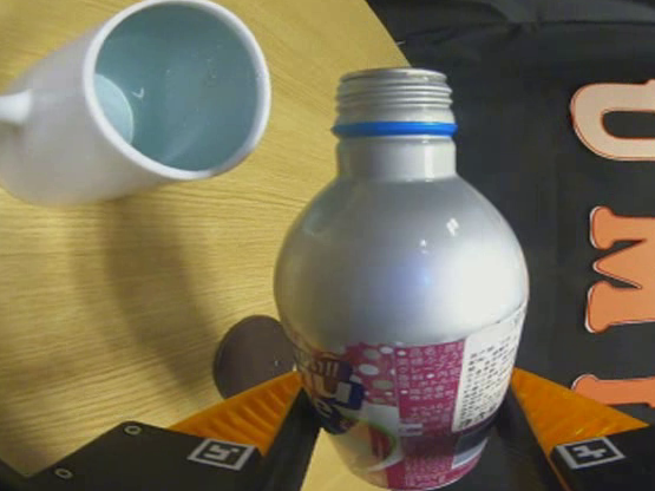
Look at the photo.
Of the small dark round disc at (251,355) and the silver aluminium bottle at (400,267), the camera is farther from the small dark round disc.
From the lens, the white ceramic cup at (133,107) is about 0.177 m away.
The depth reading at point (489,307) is 0.080 m.
